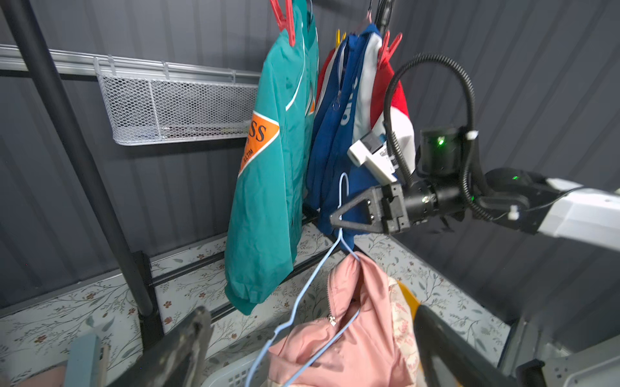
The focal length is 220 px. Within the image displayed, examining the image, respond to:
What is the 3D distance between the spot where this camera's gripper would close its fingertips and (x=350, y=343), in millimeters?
321

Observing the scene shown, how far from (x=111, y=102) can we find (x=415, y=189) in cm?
48.9

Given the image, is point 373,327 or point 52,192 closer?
point 373,327

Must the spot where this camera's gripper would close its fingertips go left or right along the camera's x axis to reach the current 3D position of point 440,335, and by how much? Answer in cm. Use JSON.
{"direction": "right", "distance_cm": 4.6}

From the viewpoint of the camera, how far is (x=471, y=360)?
0.064 m

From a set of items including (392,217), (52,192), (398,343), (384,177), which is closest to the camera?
(392,217)

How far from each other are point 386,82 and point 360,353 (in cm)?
43.7

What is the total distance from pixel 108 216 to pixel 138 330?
11.29 inches

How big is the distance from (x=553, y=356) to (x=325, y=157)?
751mm

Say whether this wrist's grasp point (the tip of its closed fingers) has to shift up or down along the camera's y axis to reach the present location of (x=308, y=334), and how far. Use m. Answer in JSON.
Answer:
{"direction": "down", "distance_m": 0.174}

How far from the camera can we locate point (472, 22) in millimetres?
571

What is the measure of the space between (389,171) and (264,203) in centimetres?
19.1

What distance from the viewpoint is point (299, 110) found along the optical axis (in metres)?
0.315

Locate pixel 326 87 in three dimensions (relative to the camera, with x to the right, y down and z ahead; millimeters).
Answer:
(43, -260, 569)

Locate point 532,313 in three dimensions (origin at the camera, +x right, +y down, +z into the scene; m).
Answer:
(0.622, 0.315, 0.606)

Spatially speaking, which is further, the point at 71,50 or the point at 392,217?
the point at 71,50

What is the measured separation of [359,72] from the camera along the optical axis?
42.7cm

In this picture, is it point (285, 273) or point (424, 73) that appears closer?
point (285, 273)

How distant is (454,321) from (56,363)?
0.885 m

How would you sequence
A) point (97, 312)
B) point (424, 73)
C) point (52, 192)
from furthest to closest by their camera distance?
point (424, 73) → point (97, 312) → point (52, 192)

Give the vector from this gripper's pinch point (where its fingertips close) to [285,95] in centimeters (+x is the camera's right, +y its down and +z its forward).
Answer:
(-3.0, -16.6, 17.9)

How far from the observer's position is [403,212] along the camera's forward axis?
0.289 m

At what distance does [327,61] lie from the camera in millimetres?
574

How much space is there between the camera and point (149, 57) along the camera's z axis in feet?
1.432

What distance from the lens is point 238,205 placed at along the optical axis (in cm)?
31.0

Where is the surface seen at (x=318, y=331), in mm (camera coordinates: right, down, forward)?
(15, 223, 374)

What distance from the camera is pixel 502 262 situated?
2.074 ft
